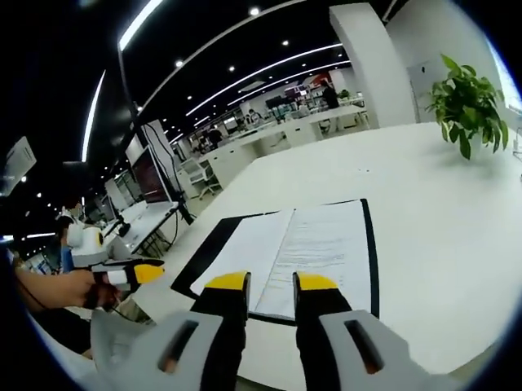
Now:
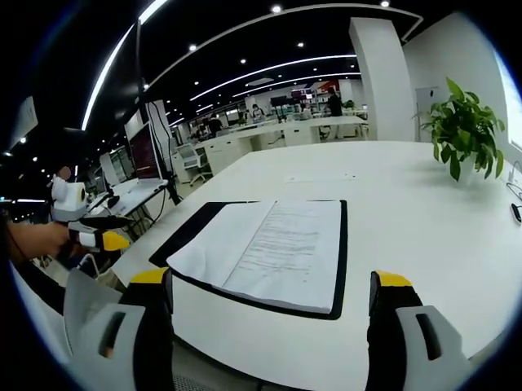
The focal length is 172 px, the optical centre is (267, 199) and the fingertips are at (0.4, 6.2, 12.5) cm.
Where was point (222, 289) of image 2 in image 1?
[255, 312]
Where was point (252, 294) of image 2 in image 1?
[287, 314]
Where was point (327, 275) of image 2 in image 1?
[361, 284]
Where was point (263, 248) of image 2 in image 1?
[290, 264]
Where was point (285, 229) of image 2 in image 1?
[310, 239]
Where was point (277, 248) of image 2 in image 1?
[305, 262]
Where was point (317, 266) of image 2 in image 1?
[350, 276]
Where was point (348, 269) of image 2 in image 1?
[380, 274]
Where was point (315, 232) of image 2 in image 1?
[341, 238]
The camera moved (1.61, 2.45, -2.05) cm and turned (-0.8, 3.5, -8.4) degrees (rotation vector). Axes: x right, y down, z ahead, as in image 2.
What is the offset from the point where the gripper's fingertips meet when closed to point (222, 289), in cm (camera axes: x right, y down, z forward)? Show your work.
In image 1: (255, 312)
Lens distortion: too large to triangulate
Estimated depth ≈ 27.0 cm
Right of the camera ≈ -8.1 cm
Down from the camera ≈ 16.1 cm
From the fingertips = (right, down, depth) − fingertips = (-8.1, 16.1, 27.0) − (0.4, 6.2, 12.5) = (-8.5, 9.9, 14.5) cm
Would closing now pinch that exact spot? no
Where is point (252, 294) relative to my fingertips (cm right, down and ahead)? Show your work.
In image 1: (287, 314)
Lens distortion: too large to triangulate
Estimated depth ≈ 24.5 cm
Right of the camera ≈ -2.4 cm
Down from the camera ≈ 15.2 cm
From the fingertips = (right, down, depth) − fingertips = (-2.4, 15.2, 24.5) − (0.4, 6.2, 12.5) = (-2.8, 9.0, 12.0) cm
Would closing now pinch that exact spot? no
